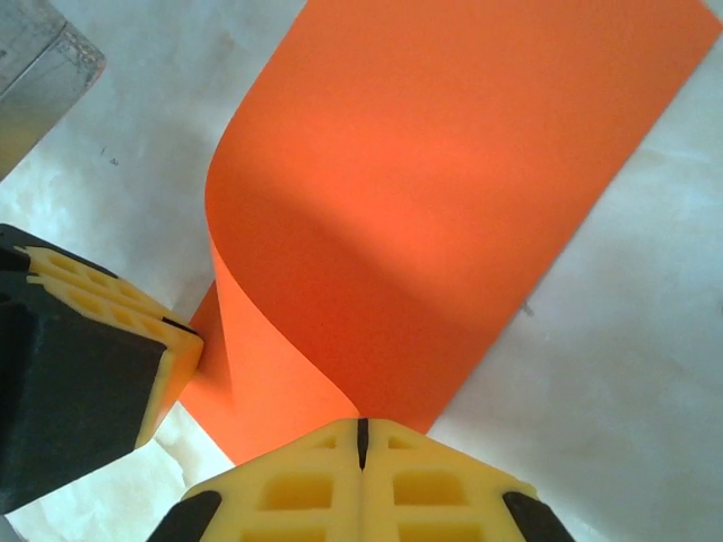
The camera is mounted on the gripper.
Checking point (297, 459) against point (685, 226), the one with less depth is point (297, 459).
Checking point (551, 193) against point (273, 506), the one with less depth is point (273, 506).
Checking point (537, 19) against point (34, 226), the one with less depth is point (537, 19).
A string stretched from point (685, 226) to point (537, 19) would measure 69 mm.
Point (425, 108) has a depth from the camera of 125 mm.
